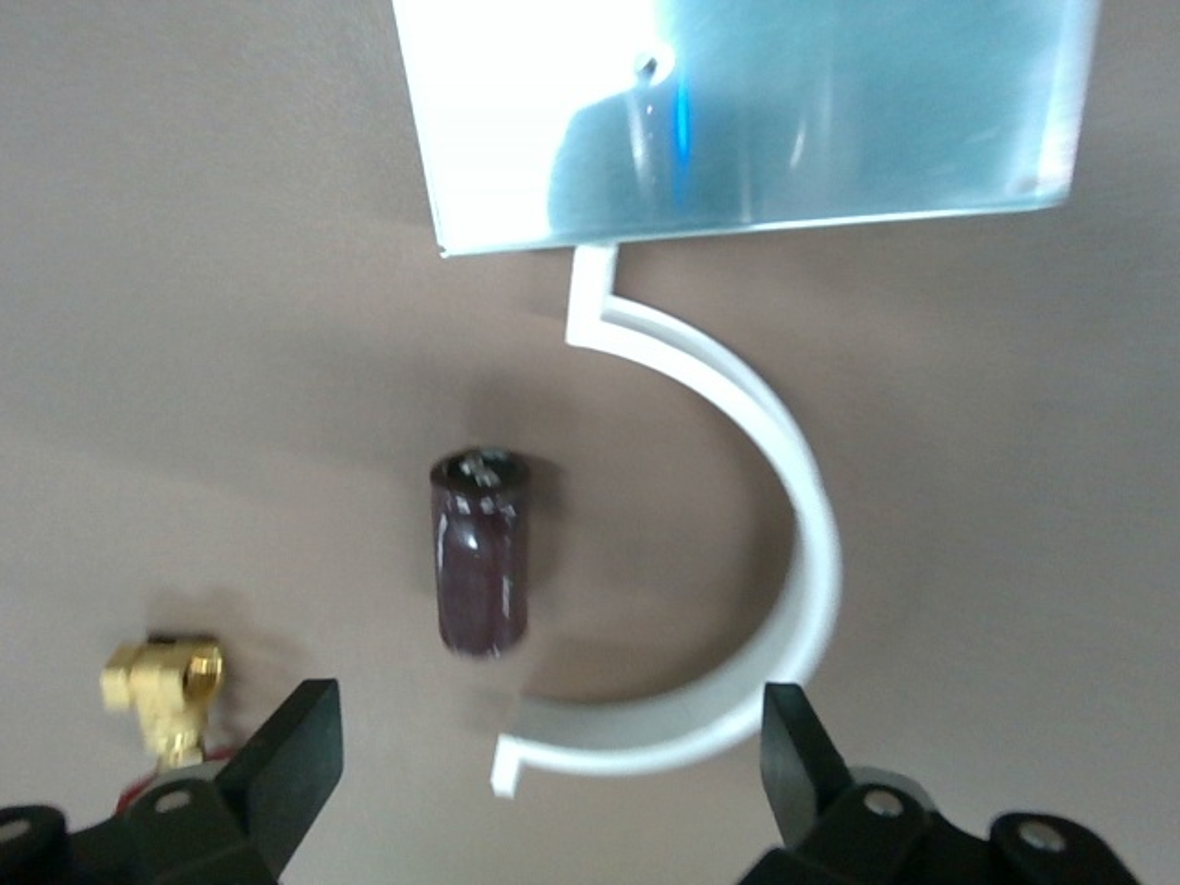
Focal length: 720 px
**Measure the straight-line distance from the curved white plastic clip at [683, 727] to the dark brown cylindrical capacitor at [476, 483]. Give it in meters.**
0.111

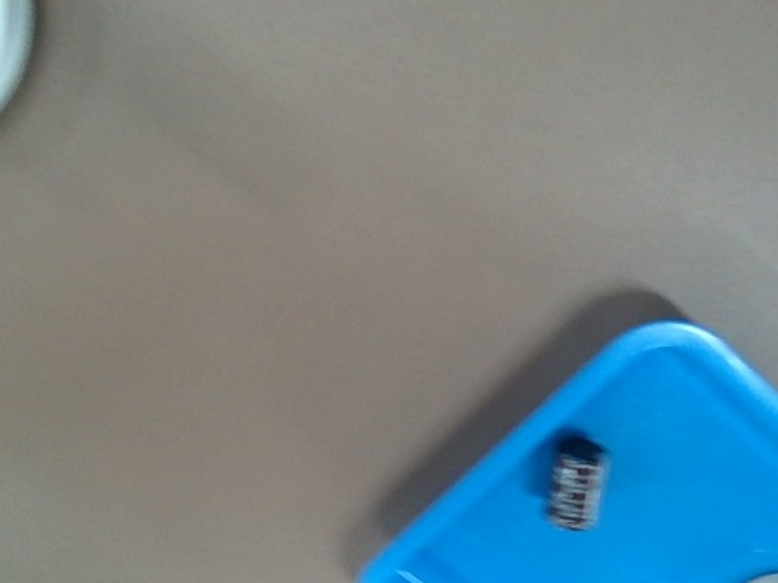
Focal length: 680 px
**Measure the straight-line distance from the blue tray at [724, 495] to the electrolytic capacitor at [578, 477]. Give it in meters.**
0.103

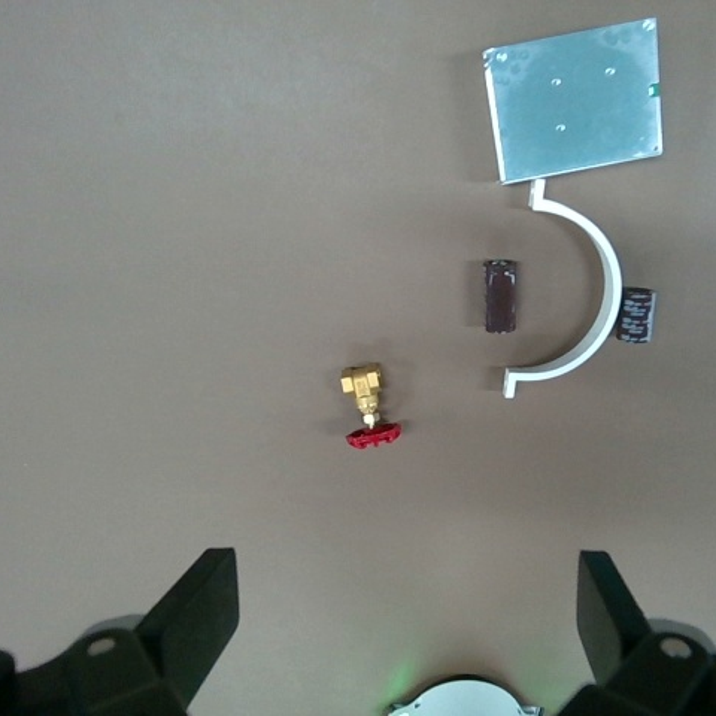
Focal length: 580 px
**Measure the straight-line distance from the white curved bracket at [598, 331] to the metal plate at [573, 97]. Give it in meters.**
0.200

